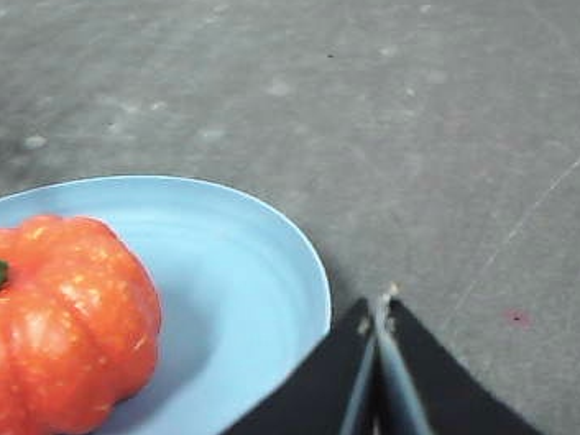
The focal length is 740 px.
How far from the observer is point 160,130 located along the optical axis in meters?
0.446

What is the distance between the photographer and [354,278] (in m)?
0.324

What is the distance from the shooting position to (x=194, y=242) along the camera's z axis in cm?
34.6

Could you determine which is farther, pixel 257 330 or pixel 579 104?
pixel 579 104

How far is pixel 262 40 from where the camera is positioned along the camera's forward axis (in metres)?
0.540

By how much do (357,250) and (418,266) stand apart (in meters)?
0.030

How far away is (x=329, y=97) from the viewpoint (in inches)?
18.05

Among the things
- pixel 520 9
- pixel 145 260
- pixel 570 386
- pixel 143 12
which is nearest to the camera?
pixel 570 386

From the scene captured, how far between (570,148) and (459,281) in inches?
4.86

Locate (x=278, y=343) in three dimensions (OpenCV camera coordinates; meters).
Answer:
(-0.004, 0.049, 0.290)

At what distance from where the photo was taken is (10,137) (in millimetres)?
456

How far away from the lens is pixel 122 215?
1.177ft

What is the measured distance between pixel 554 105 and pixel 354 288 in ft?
0.625

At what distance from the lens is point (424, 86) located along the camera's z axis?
45.8cm

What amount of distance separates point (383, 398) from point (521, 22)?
1.553ft

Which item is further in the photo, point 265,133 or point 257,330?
point 265,133

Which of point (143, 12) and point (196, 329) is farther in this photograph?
point (143, 12)

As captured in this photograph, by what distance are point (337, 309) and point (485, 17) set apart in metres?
0.321

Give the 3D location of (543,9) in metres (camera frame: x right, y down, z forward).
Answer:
(0.191, -0.158, 0.538)

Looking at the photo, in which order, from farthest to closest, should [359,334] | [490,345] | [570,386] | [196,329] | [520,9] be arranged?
[520,9], [196,329], [490,345], [570,386], [359,334]

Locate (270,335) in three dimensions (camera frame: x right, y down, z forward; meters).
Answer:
(-0.007, 0.046, 0.296)

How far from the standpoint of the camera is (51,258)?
0.858 ft

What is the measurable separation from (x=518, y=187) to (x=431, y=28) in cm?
21.0
